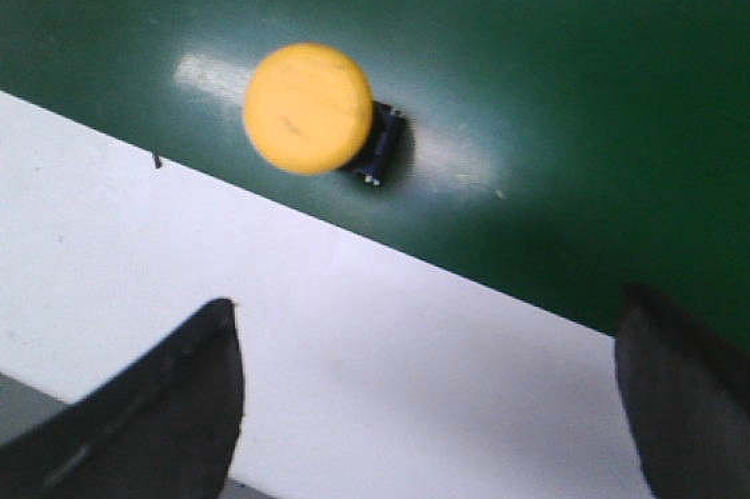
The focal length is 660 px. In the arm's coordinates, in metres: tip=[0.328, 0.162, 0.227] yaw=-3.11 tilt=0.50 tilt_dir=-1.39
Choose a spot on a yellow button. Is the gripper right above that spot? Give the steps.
Yellow button: pixel (310, 102)
Where the gripper would land: (471, 283)
Gap right in the image ≈ -0.040 m
Gap up in the image ≈ 0.058 m
Image right, in the arm's axes = (cos(yaw), sin(yaw)) = (cos(-3.11), sin(-3.11)) = (-1.000, -0.032)
Image up, in the arm's axes = (-sin(yaw), cos(yaw)) = (0.032, -1.000)
Move = gap right × image right + gap up × image up = -0.040 × (-1.000, -0.032) + 0.058 × (0.032, -1.000) = (0.042, -0.057) m
Goal = tip + move = (0.328, 0.162) + (0.042, -0.057) = (0.370, 0.105) m
Distance to move = √(0.042² + (-0.057)²) = 0.071 m
Lined up (within 0.02 m)? 0.071 ≥ 0.02, so no
